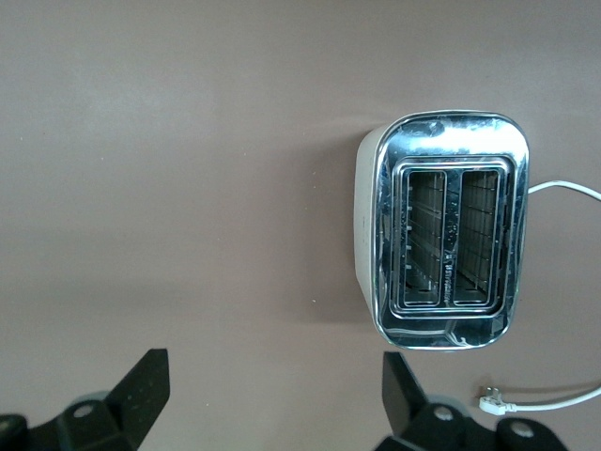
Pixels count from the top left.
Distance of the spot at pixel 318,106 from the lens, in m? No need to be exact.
Approximately 0.52 m
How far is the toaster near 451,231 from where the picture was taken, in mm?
Approximately 368 mm
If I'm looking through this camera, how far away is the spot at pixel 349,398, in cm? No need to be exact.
Approximately 60 cm
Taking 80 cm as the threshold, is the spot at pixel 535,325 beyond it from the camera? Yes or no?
No
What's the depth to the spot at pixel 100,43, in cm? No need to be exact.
Approximately 50 cm
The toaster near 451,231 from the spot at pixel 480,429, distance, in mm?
Approximately 286 mm
